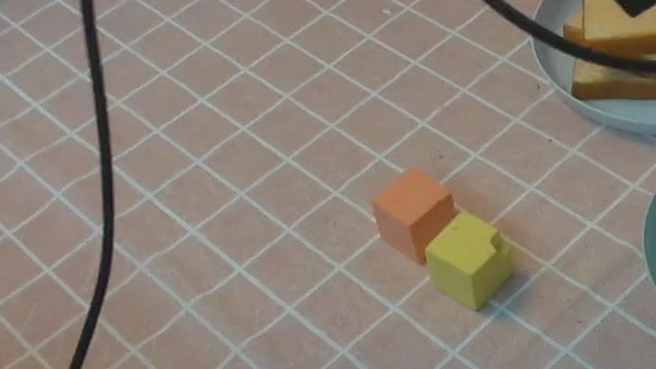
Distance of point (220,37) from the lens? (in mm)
832mm.
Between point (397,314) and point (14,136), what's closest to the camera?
Point (397,314).
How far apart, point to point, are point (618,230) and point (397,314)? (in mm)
141mm.
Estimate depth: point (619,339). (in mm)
573mm.
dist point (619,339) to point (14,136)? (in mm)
457mm.
